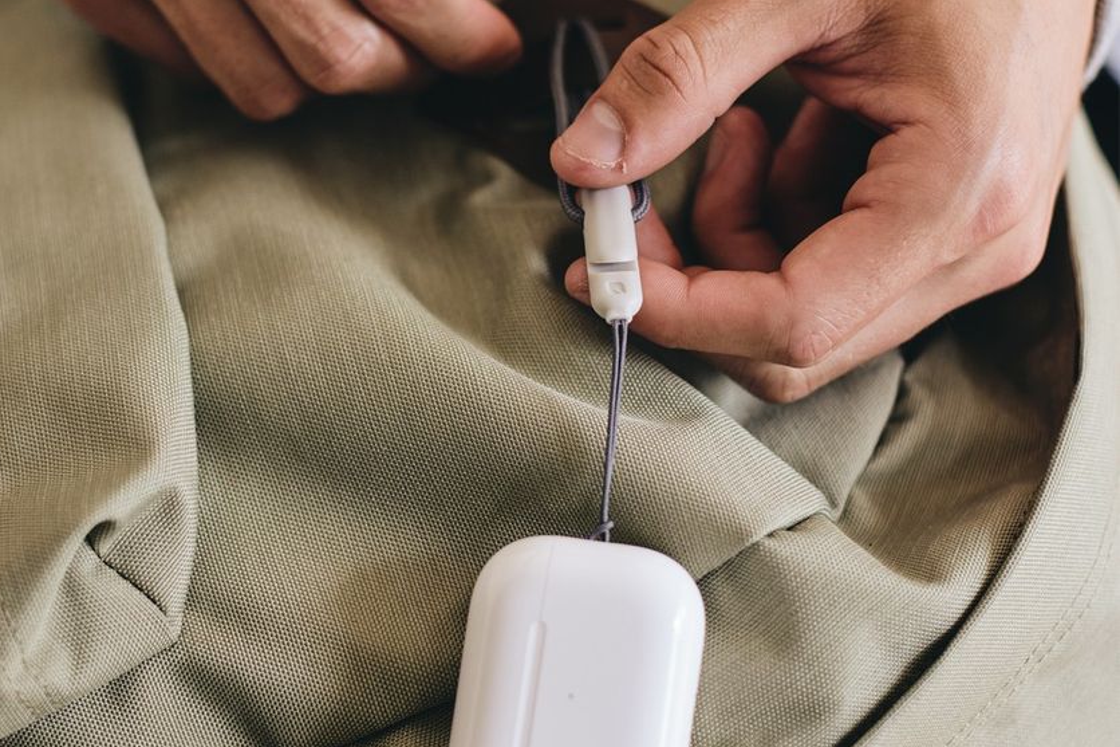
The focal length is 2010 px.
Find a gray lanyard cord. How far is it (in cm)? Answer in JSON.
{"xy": [576, 215], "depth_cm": 40.8}
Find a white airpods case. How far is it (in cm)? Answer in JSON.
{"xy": [575, 696], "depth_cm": 36.9}
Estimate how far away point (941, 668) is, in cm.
38.3
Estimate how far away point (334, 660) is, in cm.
38.6
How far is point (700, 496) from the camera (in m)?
0.384
